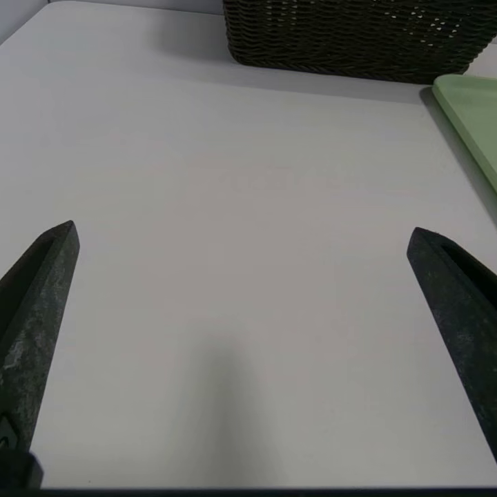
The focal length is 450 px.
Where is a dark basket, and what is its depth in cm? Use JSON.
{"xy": [397, 40], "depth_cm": 40.6}
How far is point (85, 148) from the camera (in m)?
0.323
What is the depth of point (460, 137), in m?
0.373
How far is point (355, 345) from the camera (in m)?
0.214
